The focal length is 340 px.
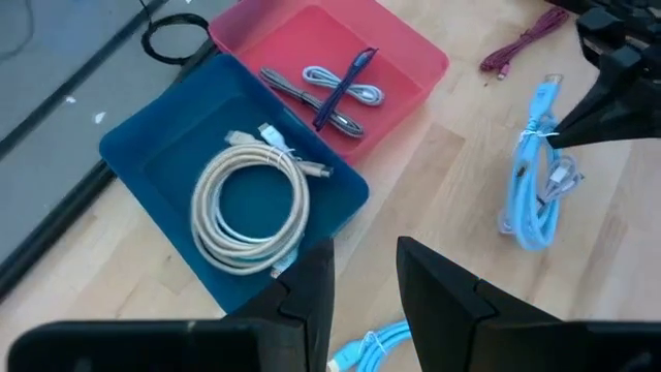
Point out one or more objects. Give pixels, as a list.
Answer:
- dark red cable (522, 47)
- cream cable coil (249, 208)

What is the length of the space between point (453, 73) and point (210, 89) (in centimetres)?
33.6

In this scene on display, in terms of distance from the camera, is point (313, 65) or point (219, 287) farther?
point (313, 65)

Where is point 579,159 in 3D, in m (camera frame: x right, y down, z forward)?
(0.319, -0.038, 0.428)

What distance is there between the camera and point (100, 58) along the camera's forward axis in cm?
148.9

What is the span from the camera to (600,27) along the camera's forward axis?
28.8 centimetres

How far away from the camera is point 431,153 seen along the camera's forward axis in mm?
431

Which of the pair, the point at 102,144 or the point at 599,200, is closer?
the point at 102,144

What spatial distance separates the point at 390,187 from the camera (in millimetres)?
416

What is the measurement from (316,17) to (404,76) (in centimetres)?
16.6

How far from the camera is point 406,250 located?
95 millimetres

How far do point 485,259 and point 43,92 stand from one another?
1862 mm

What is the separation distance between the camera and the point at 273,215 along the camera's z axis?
402 mm

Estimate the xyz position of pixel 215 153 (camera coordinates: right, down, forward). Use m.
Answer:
(-0.152, -0.046, 0.429)

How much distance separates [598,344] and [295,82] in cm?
46.8

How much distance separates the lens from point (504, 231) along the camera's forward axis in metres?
0.379

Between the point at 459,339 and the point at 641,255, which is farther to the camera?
the point at 641,255

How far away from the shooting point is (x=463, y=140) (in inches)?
17.21
